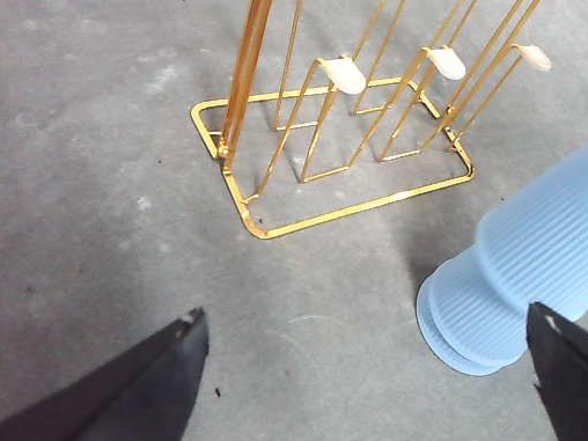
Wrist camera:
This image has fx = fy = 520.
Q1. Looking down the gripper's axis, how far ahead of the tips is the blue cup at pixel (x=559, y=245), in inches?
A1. 5.4 in from the fingertips.

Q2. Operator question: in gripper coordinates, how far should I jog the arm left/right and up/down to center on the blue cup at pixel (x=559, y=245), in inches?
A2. It's 3.8 in right and 1.8 in down in the gripper's frame.

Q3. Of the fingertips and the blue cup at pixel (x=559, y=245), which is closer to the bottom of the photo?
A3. The fingertips are nearer the bottom of the photo than the blue cup at pixel (x=559, y=245).

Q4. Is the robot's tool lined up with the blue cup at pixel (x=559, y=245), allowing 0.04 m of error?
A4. No

